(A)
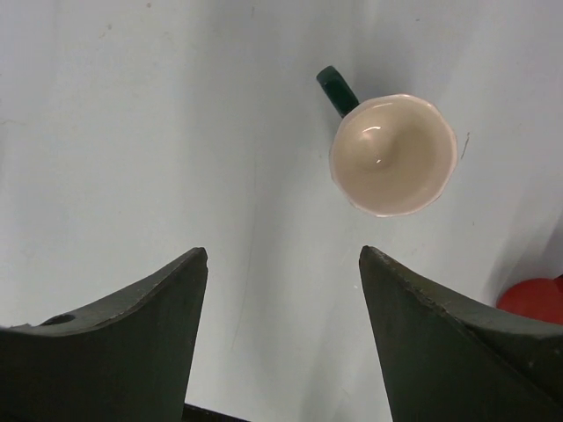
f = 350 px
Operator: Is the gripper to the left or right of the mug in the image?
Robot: left
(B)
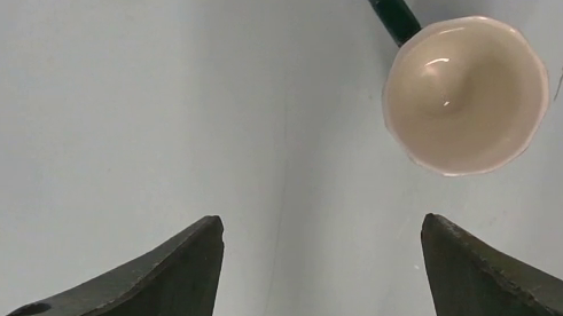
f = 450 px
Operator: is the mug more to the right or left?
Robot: right
